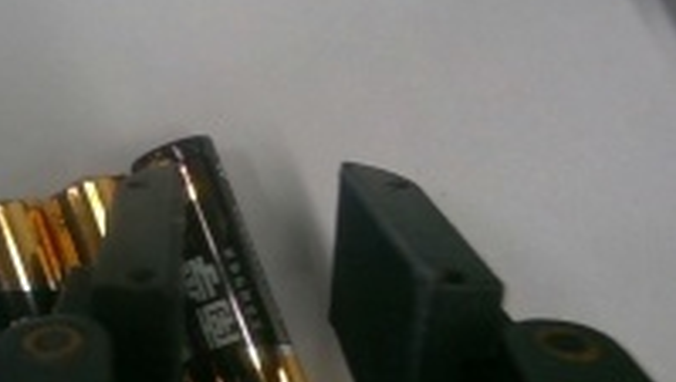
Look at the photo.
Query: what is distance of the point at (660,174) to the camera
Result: 136 millimeters
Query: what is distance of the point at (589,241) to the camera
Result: 133 millimeters
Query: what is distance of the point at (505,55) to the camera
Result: 135 millimeters
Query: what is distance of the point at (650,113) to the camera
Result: 138 millimeters
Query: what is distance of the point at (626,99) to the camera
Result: 137 millimeters
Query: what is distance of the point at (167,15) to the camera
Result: 128 millimeters
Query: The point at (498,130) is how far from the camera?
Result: 133 millimeters
